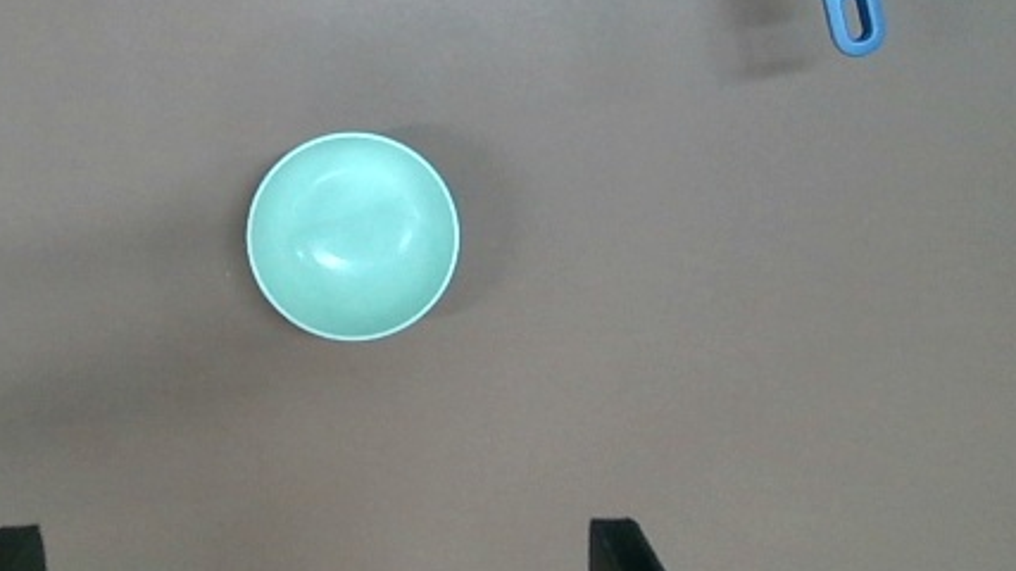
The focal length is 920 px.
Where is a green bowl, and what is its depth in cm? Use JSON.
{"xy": [355, 217], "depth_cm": 63.2}
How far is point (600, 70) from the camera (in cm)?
62.0
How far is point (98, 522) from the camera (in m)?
0.668
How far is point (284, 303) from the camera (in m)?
0.615
